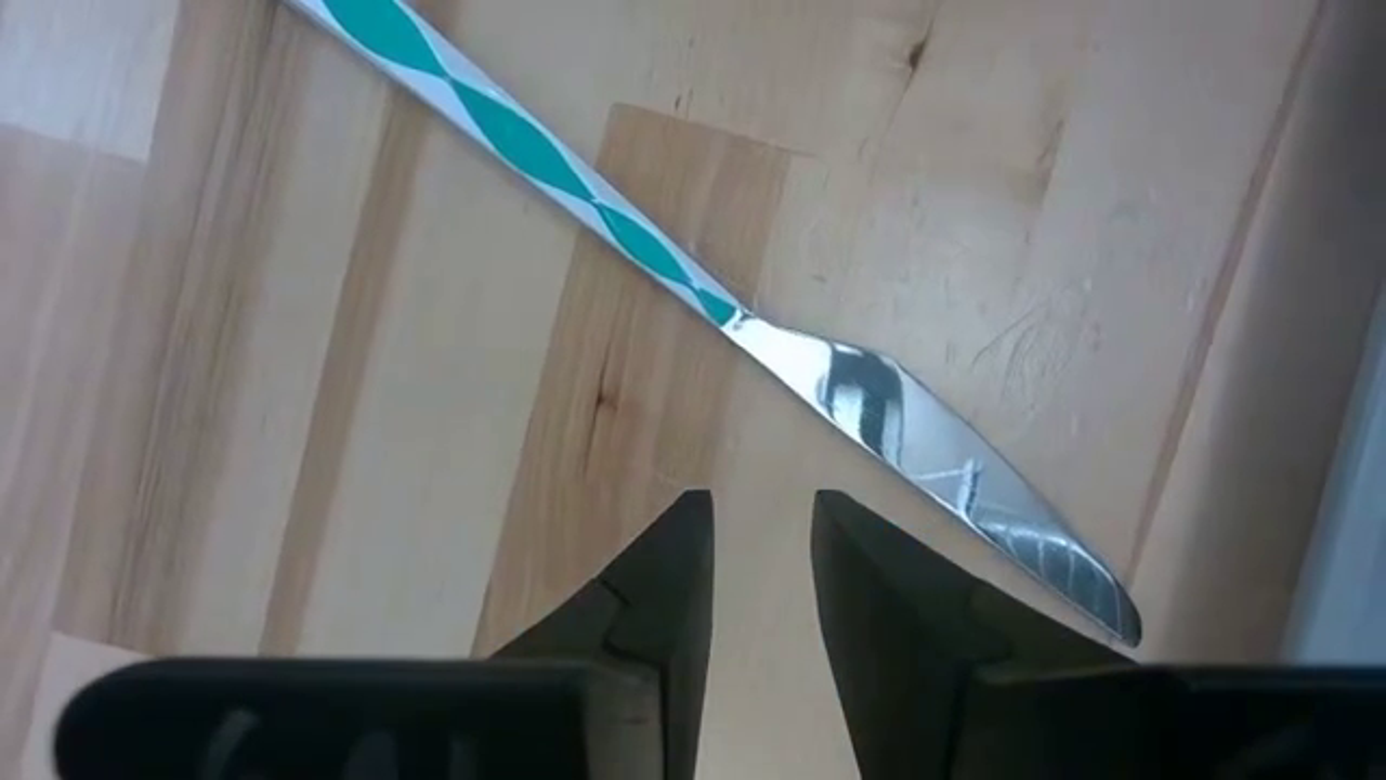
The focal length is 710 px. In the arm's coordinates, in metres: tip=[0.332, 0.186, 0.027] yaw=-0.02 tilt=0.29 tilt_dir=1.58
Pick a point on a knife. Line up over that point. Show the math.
Knife: at (910, 443)
Going straight down, the gripper lands at: (750, 471)
Error right in the picture ≈ 0.033 m
Error up in the picture ≈ 0.007 m
Picture right, in the arm's axes = (cos(yaw), sin(yaw)) = (cos(-0.02), sin(-0.02)) = (1.000, -0.020)
Picture up, in the arm's axes = (-sin(yaw), cos(yaw)) = (0.020, 1.000)
Move = error right × picture right + error up × picture up = 0.033 × (1.000, -0.020) + 0.007 × (0.020, 1.000) = (0.033, 0.006) m
New position = tip + move = (0.332, 0.186) + (0.033, 0.006) = (0.365, 0.192) m
Distance to move = √(0.033² + 0.006²) = 0.034 m
Already lined up (within 0.02 m)? 0.034 ≥ 0.02, so no
